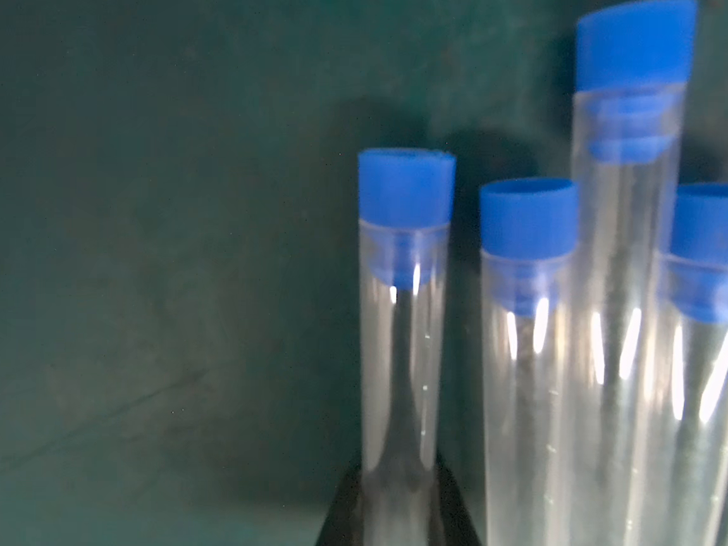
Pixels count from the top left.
What depth would a depth sensor at the camera report for pixel x=422, y=80? In centimetres, please.
=> 6.7 cm.
Tell me how far into the scene the test tube at x=400, y=352 sits, measured from the camera. In centimetres, please.
=> 7.9 cm.
Can you tell how far pixel x=615, y=47 is from the camera? In centimetres, please.
=> 5.8 cm.
